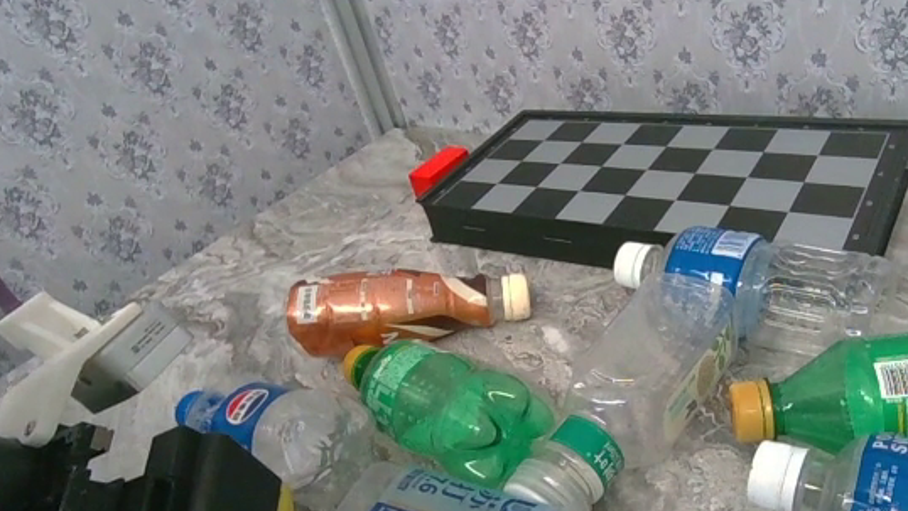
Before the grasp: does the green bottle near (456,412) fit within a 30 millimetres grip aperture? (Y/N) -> N
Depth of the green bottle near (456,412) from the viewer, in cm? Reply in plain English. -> The z-distance from the camera to the green bottle near (456,412) is 34.6 centimetres.
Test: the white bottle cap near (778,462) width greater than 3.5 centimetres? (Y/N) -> N
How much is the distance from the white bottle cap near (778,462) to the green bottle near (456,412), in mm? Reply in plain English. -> Straight-line distance, the white bottle cap near (778,462) to the green bottle near (456,412): 159 millimetres.
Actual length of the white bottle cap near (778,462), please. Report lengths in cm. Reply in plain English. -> Taking its longest dimension, the white bottle cap near (778,462) measures about 2.8 centimetres.
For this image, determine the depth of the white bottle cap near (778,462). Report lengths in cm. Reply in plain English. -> The white bottle cap near (778,462) lies at roughly 28.2 centimetres from the camera.
